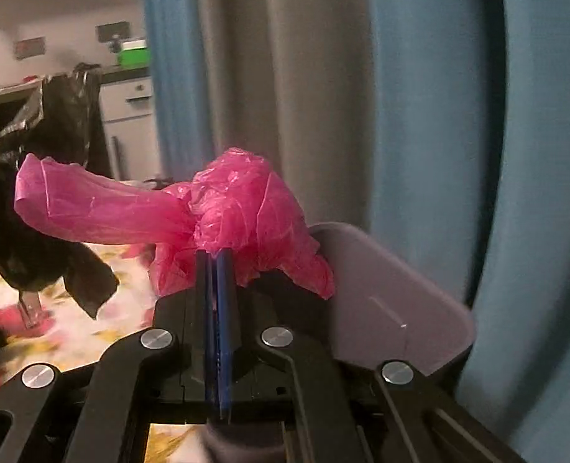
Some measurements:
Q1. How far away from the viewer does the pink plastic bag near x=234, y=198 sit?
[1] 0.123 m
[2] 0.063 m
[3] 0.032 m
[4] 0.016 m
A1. [1] 0.123 m

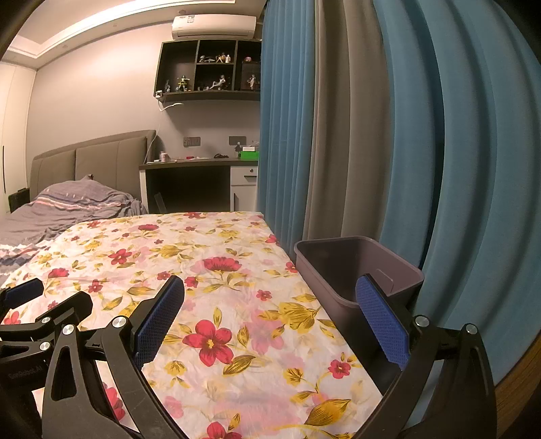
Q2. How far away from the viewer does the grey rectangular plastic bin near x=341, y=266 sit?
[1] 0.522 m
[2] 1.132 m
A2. [1] 0.522 m

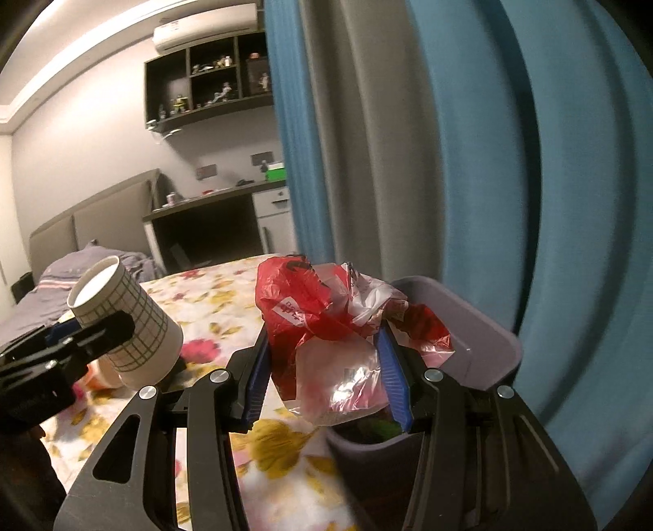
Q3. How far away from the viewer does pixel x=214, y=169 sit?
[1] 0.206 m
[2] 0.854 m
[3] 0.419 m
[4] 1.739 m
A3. [4] 1.739 m

